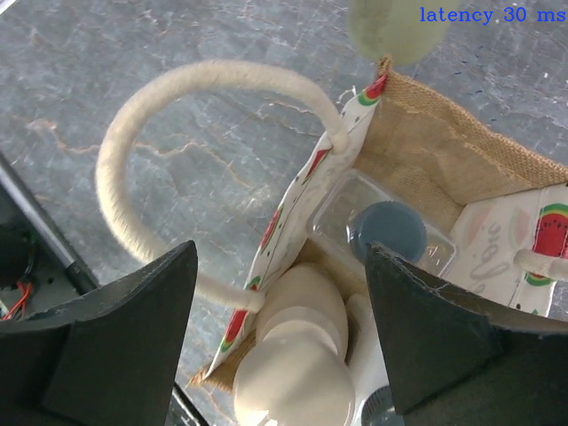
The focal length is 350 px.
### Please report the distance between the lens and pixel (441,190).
It's roughly 33.2 cm from the lens.

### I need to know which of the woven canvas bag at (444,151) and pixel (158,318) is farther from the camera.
The farther one is the woven canvas bag at (444,151).

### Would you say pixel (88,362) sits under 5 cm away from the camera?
No.

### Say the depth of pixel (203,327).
I'd estimate 34.5 cm.

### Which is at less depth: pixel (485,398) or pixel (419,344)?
That would be pixel (485,398).

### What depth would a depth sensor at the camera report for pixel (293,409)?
That's 13.0 cm.

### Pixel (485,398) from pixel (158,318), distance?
Roughly 8.5 cm.

